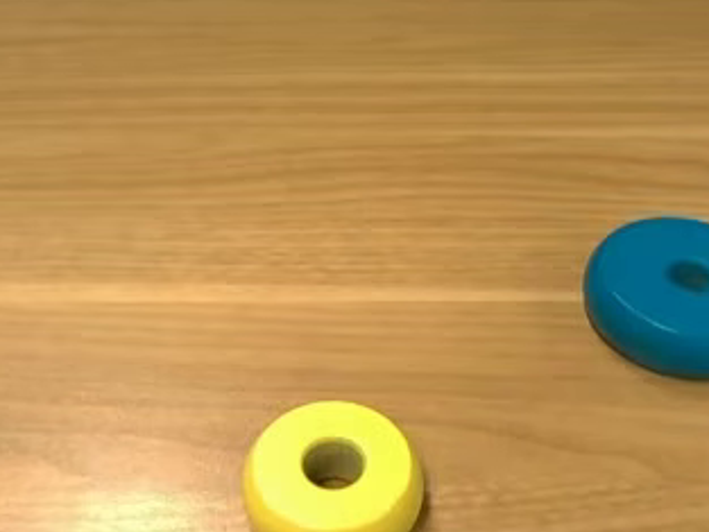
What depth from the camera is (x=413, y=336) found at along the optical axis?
0.968 feet

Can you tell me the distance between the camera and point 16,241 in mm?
330

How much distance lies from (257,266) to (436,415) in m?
0.09

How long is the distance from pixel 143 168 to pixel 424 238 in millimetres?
120

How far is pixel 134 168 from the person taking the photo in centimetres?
36.7

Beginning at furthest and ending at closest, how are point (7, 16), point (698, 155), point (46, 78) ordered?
1. point (7, 16)
2. point (46, 78)
3. point (698, 155)

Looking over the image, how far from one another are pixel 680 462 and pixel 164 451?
152 mm

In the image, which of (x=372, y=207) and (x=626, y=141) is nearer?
(x=372, y=207)

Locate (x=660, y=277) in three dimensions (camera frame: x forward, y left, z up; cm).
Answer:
(29.0, -10.1, -0.4)

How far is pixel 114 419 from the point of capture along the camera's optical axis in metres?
0.27

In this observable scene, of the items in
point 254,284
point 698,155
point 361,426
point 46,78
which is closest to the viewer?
point 361,426

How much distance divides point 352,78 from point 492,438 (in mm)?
221

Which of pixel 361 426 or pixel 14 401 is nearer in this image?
pixel 361 426

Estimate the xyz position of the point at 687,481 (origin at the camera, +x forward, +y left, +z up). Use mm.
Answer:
(250, -97, -62)

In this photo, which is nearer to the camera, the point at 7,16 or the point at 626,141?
the point at 626,141

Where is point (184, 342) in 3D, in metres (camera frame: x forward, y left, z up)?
(0.291, 0.055, -0.026)

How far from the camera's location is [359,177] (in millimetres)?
365

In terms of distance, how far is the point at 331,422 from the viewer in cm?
24.0

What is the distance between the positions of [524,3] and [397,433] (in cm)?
32.9

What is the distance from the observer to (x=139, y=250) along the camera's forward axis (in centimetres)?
32.7

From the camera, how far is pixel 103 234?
0.33m

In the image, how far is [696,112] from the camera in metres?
0.41
